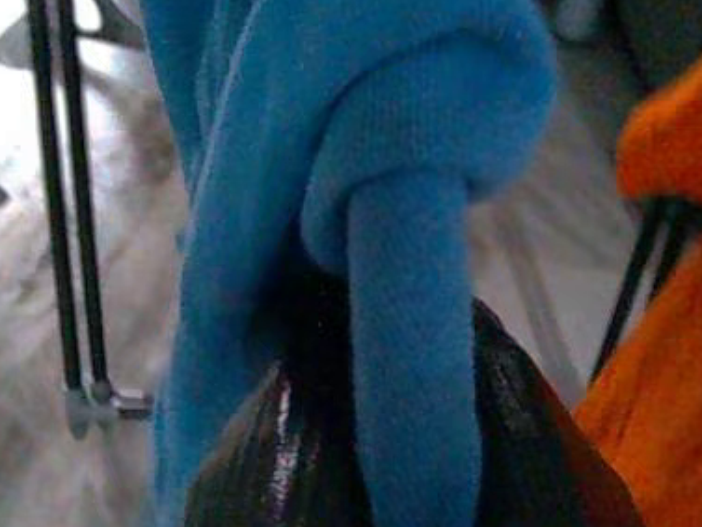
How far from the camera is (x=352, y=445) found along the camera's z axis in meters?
0.061

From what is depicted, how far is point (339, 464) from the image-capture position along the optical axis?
2.34 inches

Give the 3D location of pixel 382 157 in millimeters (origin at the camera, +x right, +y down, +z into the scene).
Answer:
(3, -9, 64)

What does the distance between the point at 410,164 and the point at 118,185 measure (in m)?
1.011

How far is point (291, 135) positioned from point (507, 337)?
29mm

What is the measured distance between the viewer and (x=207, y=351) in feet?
0.307

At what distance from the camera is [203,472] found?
0.064 metres

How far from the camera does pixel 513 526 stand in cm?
5.6

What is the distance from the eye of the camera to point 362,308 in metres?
0.063

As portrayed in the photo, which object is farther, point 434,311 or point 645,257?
point 645,257

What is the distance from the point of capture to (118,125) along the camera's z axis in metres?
1.090

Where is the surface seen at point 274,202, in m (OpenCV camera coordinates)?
(-0.008, -0.006, 0.076)

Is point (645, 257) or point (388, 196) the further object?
point (645, 257)

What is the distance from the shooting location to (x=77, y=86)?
24.64 inches

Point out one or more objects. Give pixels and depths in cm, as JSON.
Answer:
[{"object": "blue garment", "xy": [414, 103], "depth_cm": 6.5}]

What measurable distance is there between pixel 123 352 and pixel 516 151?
2.770 ft

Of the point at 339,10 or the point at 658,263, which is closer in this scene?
the point at 339,10

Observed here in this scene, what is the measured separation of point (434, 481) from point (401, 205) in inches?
0.88
